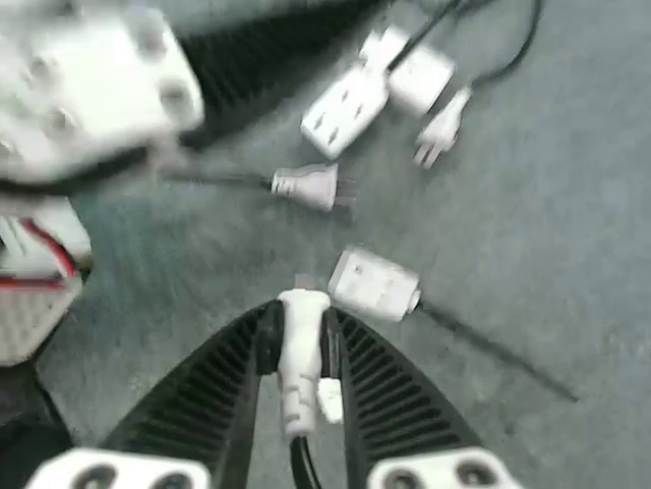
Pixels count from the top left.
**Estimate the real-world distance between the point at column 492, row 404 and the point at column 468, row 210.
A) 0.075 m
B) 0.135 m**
B

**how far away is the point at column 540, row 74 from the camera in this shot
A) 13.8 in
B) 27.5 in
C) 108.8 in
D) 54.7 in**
A

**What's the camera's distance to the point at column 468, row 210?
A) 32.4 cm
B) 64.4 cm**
A

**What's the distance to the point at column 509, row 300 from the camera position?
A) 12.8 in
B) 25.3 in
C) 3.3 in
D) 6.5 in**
A

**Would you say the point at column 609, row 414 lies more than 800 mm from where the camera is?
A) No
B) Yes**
A

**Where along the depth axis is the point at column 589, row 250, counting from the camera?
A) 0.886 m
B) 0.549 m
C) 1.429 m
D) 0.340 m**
D

